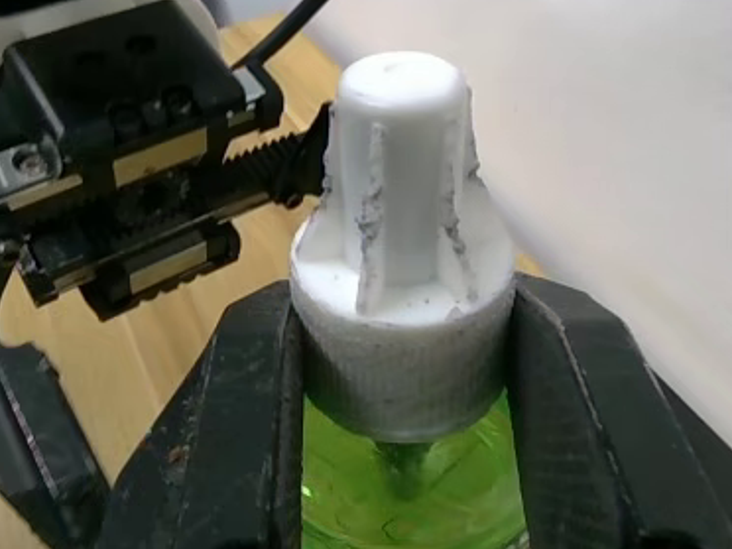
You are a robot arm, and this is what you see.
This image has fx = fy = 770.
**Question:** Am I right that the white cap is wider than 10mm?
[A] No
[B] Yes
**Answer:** B

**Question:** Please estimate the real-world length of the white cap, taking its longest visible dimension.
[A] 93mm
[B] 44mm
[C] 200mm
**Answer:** B

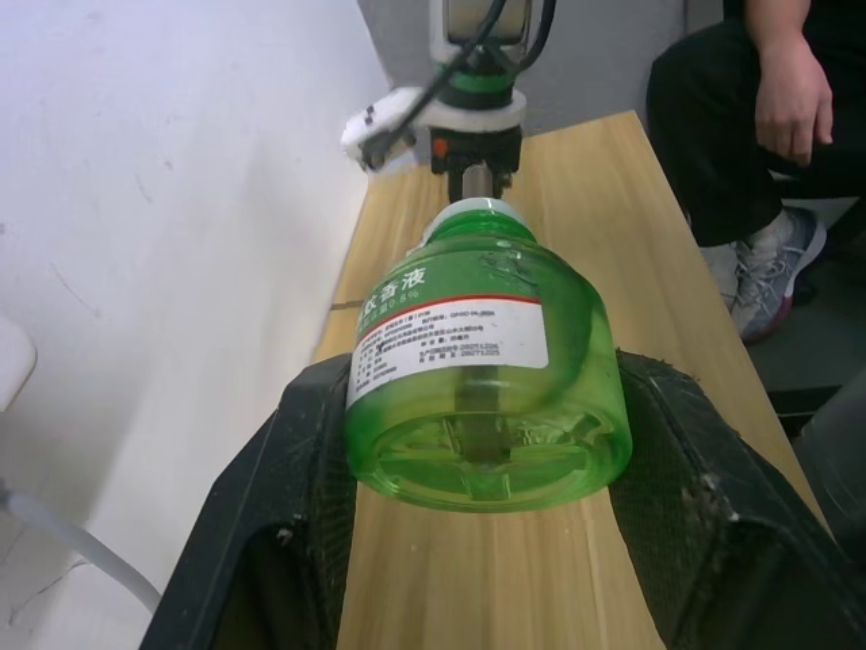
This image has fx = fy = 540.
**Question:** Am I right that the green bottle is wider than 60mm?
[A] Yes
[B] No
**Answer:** B

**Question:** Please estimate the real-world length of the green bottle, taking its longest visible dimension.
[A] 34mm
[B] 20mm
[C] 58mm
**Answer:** C

